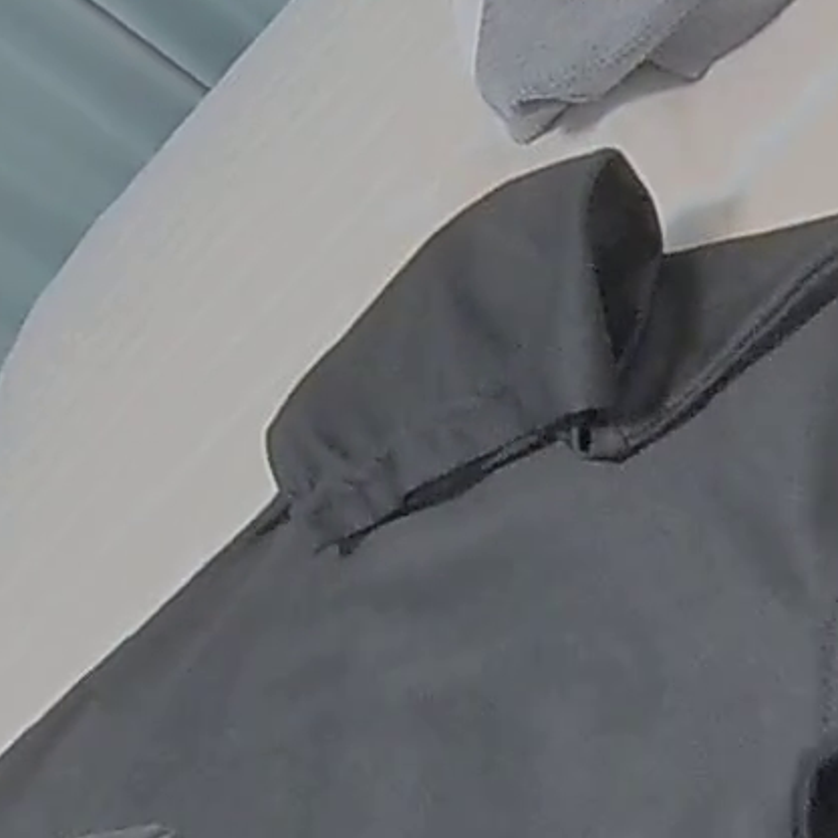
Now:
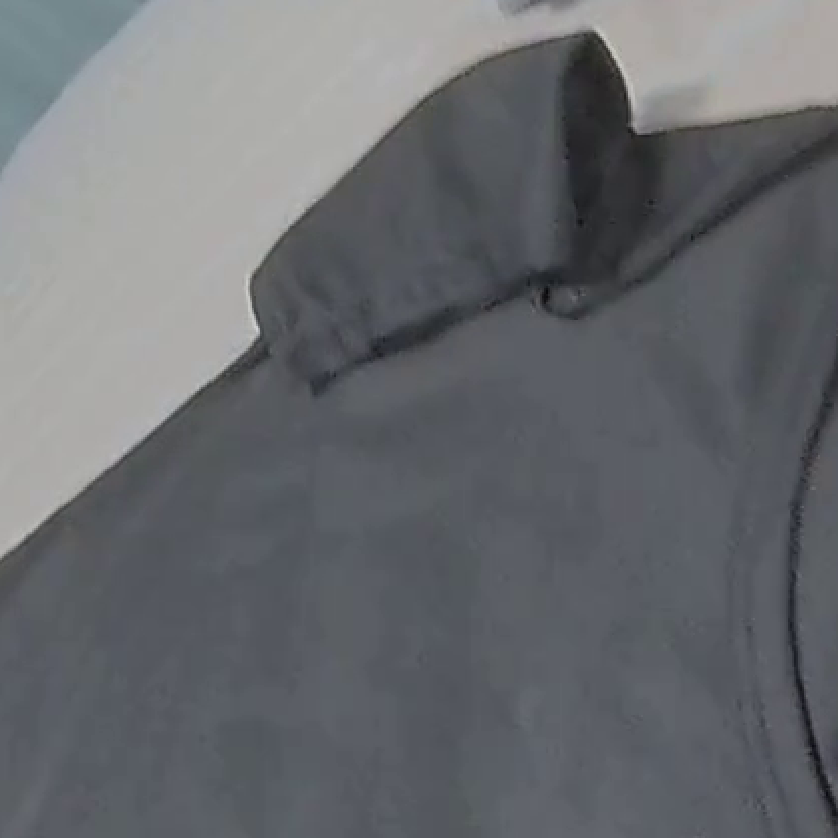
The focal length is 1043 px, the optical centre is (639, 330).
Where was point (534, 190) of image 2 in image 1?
[564, 324]
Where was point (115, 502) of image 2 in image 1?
[140, 672]
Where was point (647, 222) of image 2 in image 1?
[690, 351]
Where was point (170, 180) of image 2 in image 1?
[186, 330]
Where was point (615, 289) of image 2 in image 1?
[660, 425]
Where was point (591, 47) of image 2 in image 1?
[613, 166]
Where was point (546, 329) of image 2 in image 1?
[589, 474]
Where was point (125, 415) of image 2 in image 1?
[148, 578]
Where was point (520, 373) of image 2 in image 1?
[564, 521]
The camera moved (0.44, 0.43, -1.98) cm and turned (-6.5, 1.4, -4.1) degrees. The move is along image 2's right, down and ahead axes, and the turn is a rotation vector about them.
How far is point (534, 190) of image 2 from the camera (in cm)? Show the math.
In image 1: (564, 324)
Lens distortion: small
With the camera's turn undone = (564, 324) rotated by (6.5, -1.4, 4.1) degrees = (543, 199)
Parallax in x = 543 − 534 = 9 px, too small to triangulate
Depth ≈ 24.4 cm
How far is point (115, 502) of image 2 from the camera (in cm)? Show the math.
In image 1: (140, 672)
Lens distortion: too large to triangulate
Depth ≈ 38.3 cm
